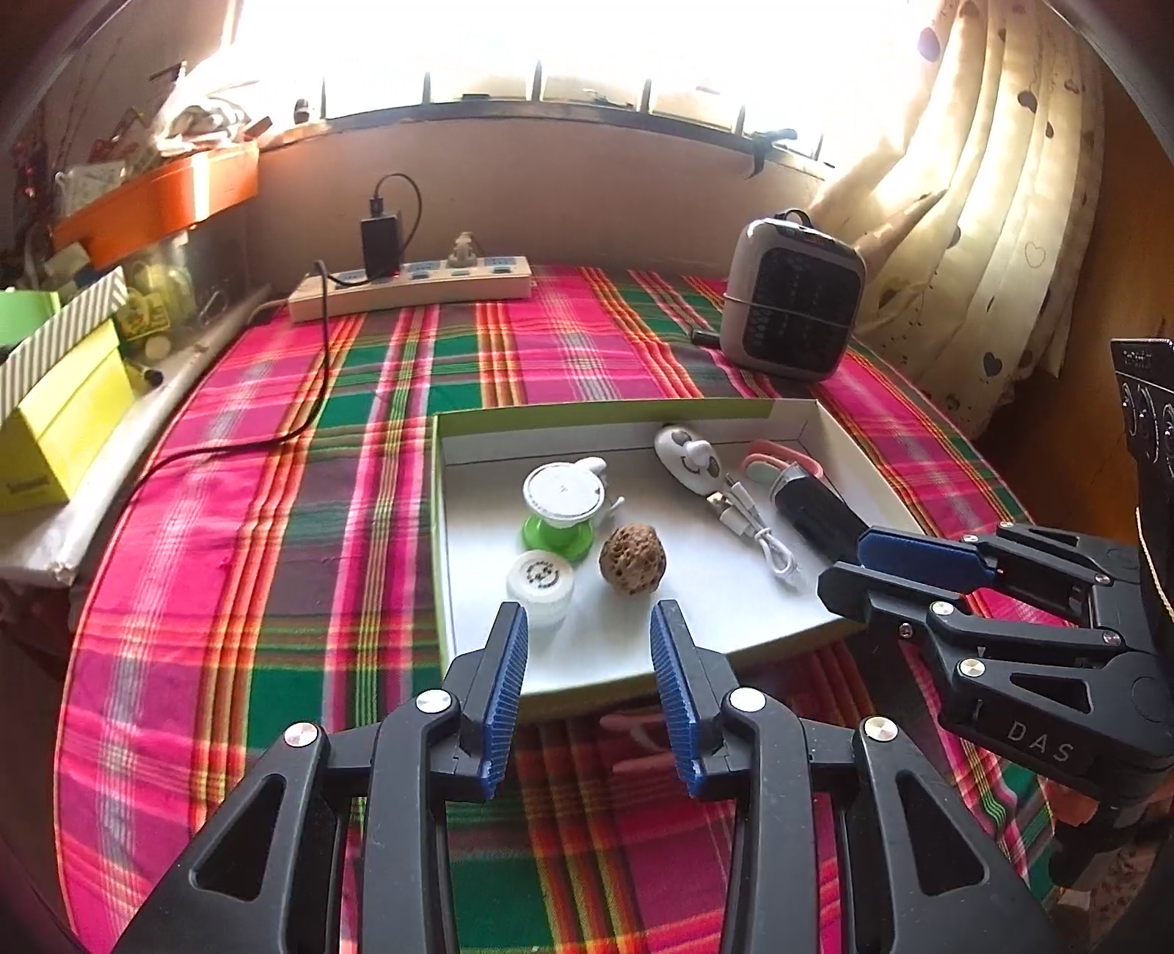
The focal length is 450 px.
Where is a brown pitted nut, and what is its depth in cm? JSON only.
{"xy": [632, 556], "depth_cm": 17.7}
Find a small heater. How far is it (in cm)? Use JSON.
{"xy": [797, 298], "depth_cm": 30.7}
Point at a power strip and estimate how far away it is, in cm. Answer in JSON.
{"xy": [412, 287], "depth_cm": 38.2}
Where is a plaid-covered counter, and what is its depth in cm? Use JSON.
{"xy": [309, 514], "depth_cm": 20.6}
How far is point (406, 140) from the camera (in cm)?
39.1
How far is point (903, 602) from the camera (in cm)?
11.5
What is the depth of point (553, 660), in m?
0.169
